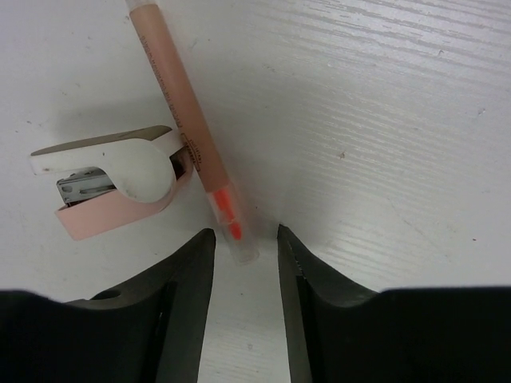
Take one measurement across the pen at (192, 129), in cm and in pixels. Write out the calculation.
Actual size ≈ 1.1 cm
Edges: (181, 134), (206, 123)
Apparent size = √((206 - 181)² + (134 - 123)²) = 27 px
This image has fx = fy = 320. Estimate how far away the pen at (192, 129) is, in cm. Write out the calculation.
Depth = focal length · actual size / apparent size = 320 · 1.1 / 27 = 13.0 cm
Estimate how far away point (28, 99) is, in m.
0.143
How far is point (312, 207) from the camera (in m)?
0.146
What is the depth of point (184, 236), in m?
0.159
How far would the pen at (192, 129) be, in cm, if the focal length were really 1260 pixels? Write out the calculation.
Depth = focal length · actual size / apparent size = 1260 · 1.1 / 27 = 51.3 cm
